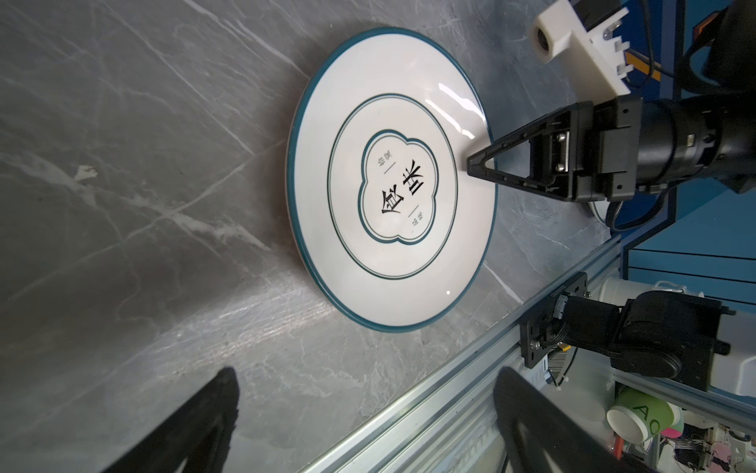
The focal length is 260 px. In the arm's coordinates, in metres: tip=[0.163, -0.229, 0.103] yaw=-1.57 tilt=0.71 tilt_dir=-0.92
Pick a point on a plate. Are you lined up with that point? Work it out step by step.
Plate: pixel (392, 214)
Going straight down, the gripper lands at: (284, 310)
Error right in the image ≈ 0.082 m
Error up in the image ≈ 0.057 m
Image right, in the arm's axes = (cos(yaw), sin(yaw)) = (cos(-1.57), sin(-1.57)) = (0.001, -1.000)
Image up, in the arm's axes = (-sin(yaw), cos(yaw)) = (1.000, 0.001)
Move = error right × image right + error up × image up = 0.082 × (0.001, -1.000) + 0.057 × (1.000, 0.001) = (0.057, -0.082) m
Target = tip + move = (0.163, -0.229) + (0.057, -0.082) = (0.220, -0.311) m
Distance to move = √(0.057² + (-0.082)²) = 0.100 m
Lined up (within 0.02 m)? 0.100 ≥ 0.02, so no
